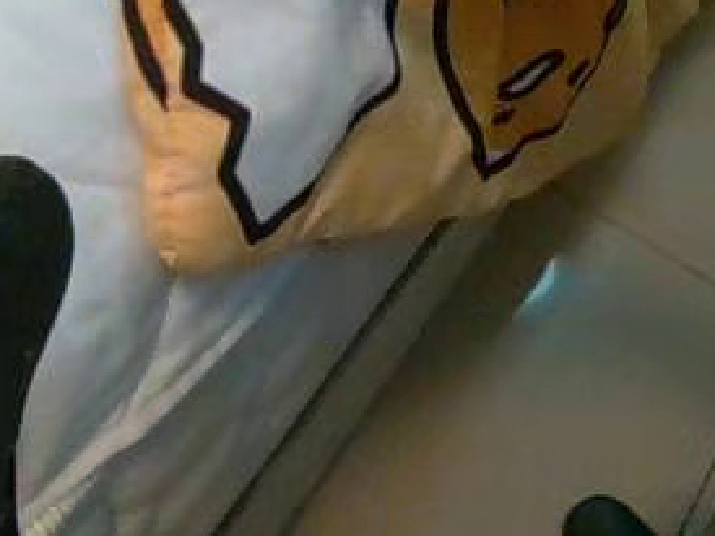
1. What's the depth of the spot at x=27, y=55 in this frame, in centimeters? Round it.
30 centimeters.
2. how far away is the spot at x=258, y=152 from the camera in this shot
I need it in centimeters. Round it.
It's 30 centimeters away.
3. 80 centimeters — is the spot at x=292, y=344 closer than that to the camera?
Yes.
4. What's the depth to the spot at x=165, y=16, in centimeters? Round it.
It's about 30 centimeters away.
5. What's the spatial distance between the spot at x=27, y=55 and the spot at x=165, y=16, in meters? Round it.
Looks like 0.04 meters.
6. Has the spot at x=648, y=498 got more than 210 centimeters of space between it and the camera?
No.
